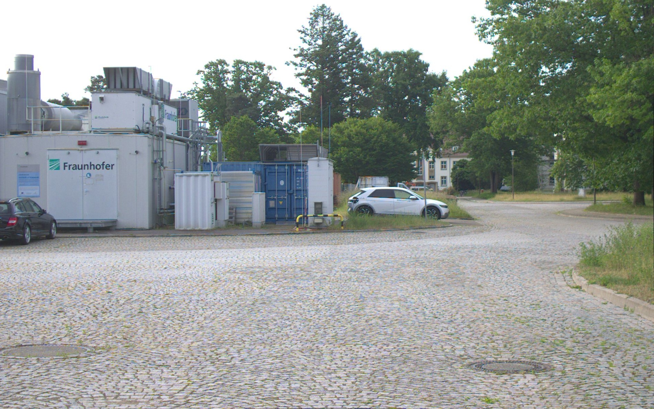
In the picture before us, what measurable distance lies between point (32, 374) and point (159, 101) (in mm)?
35975

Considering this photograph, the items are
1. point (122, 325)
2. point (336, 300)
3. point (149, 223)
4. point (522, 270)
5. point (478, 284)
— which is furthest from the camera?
point (149, 223)

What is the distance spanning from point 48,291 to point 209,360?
7242 millimetres

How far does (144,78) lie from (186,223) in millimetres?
6103

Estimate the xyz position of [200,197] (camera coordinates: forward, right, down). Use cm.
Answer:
(4259, -453, -11)

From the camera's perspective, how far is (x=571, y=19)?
59.8 m

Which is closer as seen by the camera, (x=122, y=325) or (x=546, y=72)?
(x=122, y=325)

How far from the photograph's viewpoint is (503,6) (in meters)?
67.9

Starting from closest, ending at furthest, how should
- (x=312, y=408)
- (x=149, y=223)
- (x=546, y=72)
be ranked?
(x=312, y=408) → (x=149, y=223) → (x=546, y=72)

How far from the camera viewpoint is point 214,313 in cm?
1463

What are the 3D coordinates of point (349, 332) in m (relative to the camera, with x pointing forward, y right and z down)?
(12.80, 0.28, 1.44)

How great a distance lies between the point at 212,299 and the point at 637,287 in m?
6.51

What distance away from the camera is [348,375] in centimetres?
986

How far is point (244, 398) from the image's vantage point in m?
8.73

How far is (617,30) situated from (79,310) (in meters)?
59.3

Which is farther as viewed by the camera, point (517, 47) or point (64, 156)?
point (517, 47)

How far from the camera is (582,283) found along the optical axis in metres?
21.3

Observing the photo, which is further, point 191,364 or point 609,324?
point 609,324

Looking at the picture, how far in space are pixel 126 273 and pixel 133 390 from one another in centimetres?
1184

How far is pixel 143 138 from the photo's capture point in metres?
42.7

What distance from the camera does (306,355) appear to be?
10913 millimetres

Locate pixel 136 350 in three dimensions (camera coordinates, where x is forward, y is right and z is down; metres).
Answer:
(11.24, -1.81, 1.43)

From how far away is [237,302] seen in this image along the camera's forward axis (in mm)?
16141
